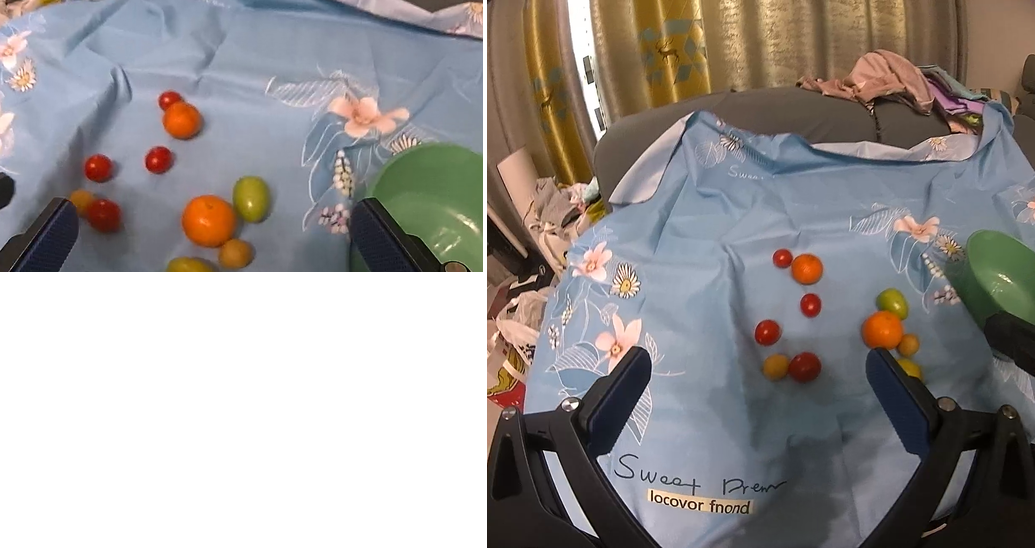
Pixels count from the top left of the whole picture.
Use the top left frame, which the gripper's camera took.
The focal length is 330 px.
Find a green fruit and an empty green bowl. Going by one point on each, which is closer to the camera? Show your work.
Green fruit: at (250, 197), depth ≈ 28.0 cm
Empty green bowl: at (463, 219), depth ≈ 25.3 cm
Compare the depths: 25.3 < 28.0
Closer: empty green bowl
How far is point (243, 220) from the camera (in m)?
0.289
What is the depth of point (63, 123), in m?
0.369
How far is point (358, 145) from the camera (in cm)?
31.7
